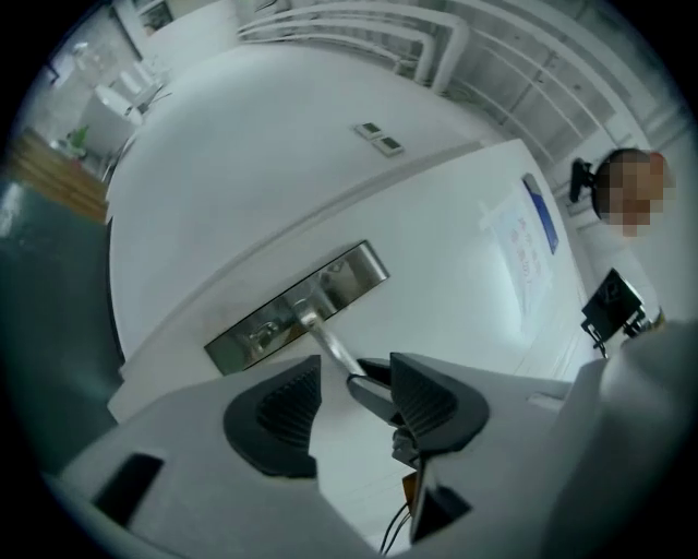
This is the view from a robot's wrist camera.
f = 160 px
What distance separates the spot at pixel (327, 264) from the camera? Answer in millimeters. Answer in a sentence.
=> From the viewpoint of this photo, the spot at pixel (327, 264) is 240 mm away.
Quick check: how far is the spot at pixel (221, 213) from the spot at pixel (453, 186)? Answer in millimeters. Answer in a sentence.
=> The estimated distance from the spot at pixel (453, 186) to the spot at pixel (221, 213) is 609 mm.
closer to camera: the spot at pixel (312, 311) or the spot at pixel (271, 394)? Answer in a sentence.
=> Comparing the spot at pixel (312, 311) with the spot at pixel (271, 394), the nearer to the camera is the spot at pixel (271, 394).
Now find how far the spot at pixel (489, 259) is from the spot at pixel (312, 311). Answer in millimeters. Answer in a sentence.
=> In the real scene, the spot at pixel (312, 311) and the spot at pixel (489, 259) are separated by 370 mm, point to point.
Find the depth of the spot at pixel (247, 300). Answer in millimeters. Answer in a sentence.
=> Relative to the camera, the spot at pixel (247, 300) sits at a depth of 221 mm.
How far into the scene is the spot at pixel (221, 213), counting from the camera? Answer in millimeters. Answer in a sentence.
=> Seen from the camera, the spot at pixel (221, 213) lies at a depth of 397 mm.
